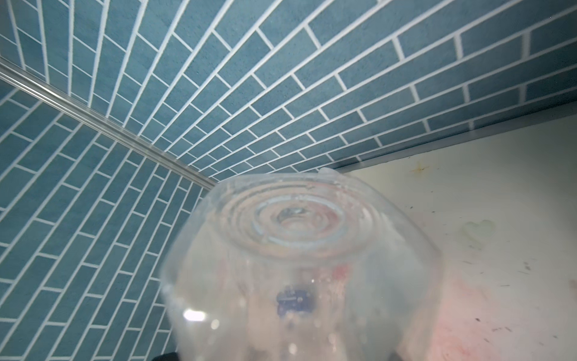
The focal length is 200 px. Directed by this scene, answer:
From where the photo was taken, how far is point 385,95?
366 millimetres

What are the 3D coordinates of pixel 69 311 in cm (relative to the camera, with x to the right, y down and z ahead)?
(-54.1, 30.1, 49.9)

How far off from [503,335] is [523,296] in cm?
5.0

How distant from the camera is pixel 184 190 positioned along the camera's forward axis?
75.2 cm

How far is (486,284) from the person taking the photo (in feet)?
0.858

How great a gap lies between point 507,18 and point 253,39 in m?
0.323

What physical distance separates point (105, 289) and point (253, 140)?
55.5 cm

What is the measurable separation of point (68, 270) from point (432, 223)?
827mm

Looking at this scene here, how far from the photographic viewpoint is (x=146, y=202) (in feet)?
2.159

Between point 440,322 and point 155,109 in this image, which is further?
point 155,109

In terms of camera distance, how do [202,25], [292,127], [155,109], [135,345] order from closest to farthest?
[202,25]
[292,127]
[155,109]
[135,345]

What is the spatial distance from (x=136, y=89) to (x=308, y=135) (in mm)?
398

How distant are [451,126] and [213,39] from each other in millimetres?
444

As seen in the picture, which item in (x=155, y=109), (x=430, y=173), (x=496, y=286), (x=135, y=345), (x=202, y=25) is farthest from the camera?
(x=135, y=345)

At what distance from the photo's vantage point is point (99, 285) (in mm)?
545

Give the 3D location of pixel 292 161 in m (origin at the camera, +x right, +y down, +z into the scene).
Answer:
(0.014, -0.049, 0.595)

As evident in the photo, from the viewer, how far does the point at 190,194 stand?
0.765 meters

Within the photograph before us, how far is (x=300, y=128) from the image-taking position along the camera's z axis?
18.59 inches

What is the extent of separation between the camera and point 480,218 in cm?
30.0

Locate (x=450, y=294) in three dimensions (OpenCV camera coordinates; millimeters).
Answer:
(230, 151, 280)

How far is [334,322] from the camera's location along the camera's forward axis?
28.2cm

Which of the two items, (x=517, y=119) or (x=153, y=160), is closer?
(x=517, y=119)

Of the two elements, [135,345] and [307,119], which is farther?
[135,345]
